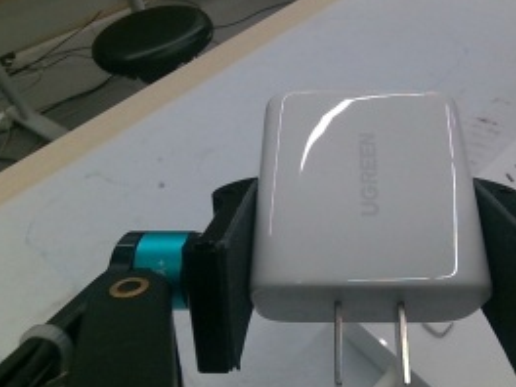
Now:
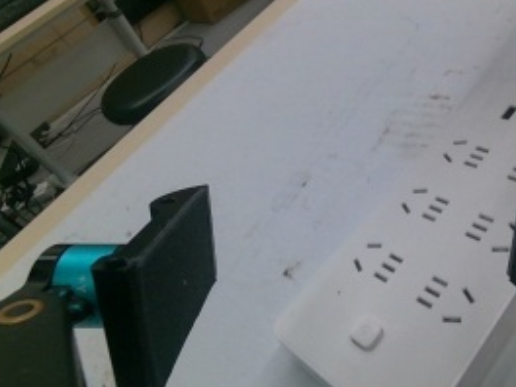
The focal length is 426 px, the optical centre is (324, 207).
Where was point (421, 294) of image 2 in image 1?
hidden
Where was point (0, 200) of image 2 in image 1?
out of view
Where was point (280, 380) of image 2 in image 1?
[330, 353]
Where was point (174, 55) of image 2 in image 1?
[181, 17]
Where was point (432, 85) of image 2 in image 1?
[481, 108]
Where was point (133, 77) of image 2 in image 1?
[133, 27]
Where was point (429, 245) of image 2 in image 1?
hidden
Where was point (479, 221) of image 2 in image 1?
out of view
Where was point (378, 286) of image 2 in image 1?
hidden
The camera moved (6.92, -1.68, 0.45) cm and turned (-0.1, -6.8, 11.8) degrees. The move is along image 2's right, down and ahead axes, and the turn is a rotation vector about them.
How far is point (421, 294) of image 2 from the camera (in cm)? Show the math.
In image 1: hidden, so can't triangulate
Depth ≈ 19.6 cm
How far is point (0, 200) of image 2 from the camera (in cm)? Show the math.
In image 1: out of view, so can't triangulate
Depth ≈ 169.9 cm
